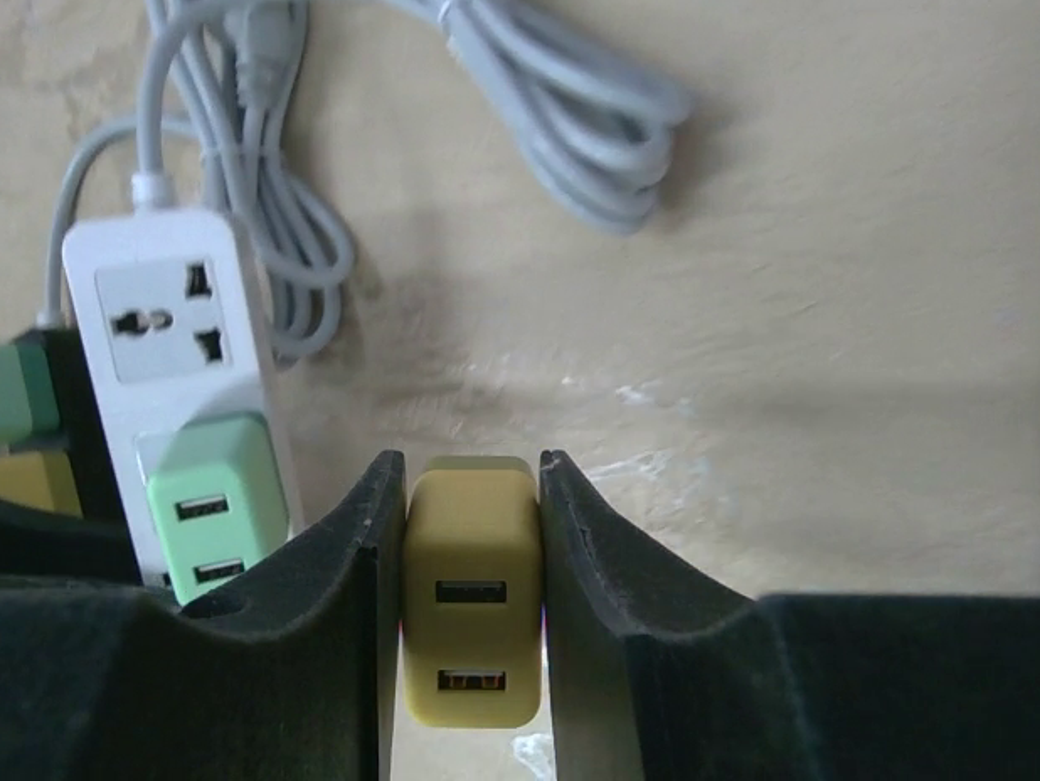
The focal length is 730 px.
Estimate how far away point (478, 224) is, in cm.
25.9
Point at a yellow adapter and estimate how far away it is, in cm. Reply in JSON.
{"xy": [26, 478], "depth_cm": 30.6}
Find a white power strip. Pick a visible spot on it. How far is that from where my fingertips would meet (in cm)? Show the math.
Where the fingertips would meet: pixel (475, 464), depth: about 15.0 cm
White power strip: pixel (164, 293), depth: about 21.2 cm
Ahead = object depth - fingertip depth = 21.2 - 15.0 = 6.2 cm
Right of the fingertips: about -9.2 cm
Down from the fingertips: about -4.3 cm
Distance = sqrt(ahead^2 + right^2 + down^2) = sqrt(6.2^2 + (-9.2)^2 + (-4.3)^2) = 11.9 cm
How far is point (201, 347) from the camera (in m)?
0.219
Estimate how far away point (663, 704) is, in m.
0.052
